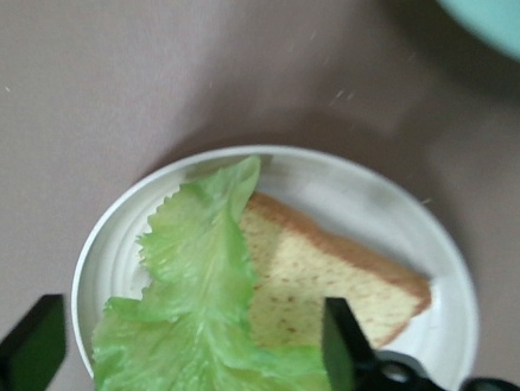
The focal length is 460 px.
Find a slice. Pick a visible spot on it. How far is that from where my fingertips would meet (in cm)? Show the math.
Where the fingertips would meet: at (199, 309), depth ≈ 16.4 cm
Slice: at (321, 283), depth ≈ 22.3 cm
Ahead = object depth - fingertip depth = 22.3 - 16.4 = 5.9 cm
Right of the fingertips ≈ 5.5 cm
Down from the fingertips ≈ 0.9 cm
Straight-line distance = sqrt(ahead^2 + right^2 + down^2) = sqrt(5.9^2 + 5.5^2 + 0.9^2) = 8.1 cm
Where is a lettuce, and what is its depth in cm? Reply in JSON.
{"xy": [196, 319], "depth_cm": 21.3}
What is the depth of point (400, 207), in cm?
20.8
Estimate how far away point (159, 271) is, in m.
0.218
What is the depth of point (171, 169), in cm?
20.8
